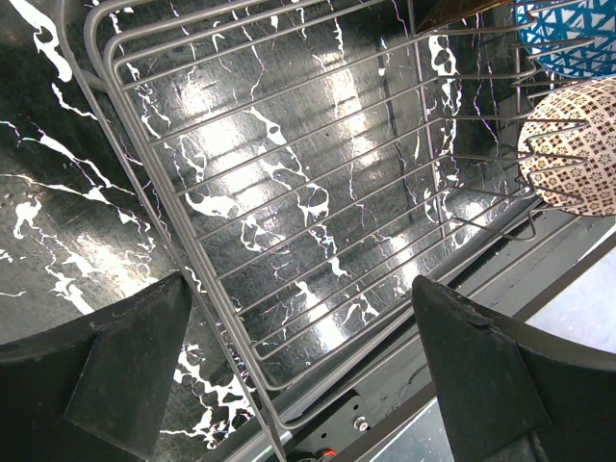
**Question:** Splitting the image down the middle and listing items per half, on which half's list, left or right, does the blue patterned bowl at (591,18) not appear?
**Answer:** Left.

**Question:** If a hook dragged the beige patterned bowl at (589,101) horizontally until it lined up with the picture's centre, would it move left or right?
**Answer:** Left.

